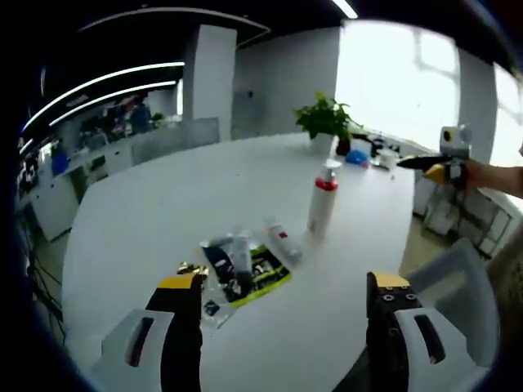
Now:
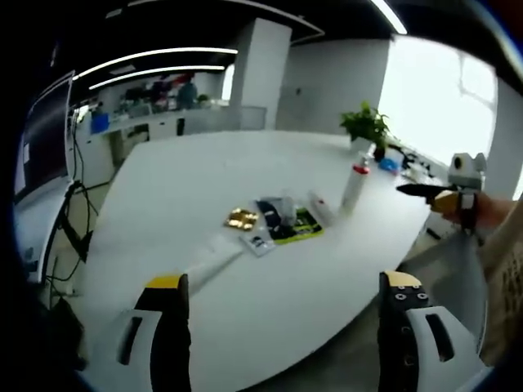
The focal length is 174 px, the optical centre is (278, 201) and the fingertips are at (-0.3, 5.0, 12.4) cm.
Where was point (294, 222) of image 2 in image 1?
[252, 273]
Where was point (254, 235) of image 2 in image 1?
[207, 299]
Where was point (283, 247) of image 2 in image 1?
[243, 311]
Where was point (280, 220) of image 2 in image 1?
[234, 272]
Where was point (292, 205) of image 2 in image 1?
[245, 251]
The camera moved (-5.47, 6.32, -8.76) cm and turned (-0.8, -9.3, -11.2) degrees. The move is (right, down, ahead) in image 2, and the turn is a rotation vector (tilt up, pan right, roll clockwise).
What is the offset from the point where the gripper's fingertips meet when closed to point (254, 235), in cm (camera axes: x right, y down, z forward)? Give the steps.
In image 1: (207, 299)
Lens distortion: too large to triangulate
Estimated depth ~ 32.8 cm
Right of the camera ~ -4.5 cm
Down from the camera ~ 6.6 cm
From the fingertips = (right, down, depth) - fingertips = (-4.5, 6.6, 32.8) - (-0.3, 5.0, 12.4) = (-4.2, 1.6, 20.4) cm
Between the fingers? no
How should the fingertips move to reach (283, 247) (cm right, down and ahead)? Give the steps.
In image 1: (243, 311)
Lens distortion: too large to triangulate
Estimated depth ~ 31.5 cm
Right of the camera ~ 0.9 cm
Down from the camera ~ 8.6 cm
From the fingertips = (right, down, depth) - fingertips = (0.9, 8.6, 31.5) - (-0.3, 5.0, 12.4) = (1.2, 3.6, 19.1) cm
Between the fingers? no
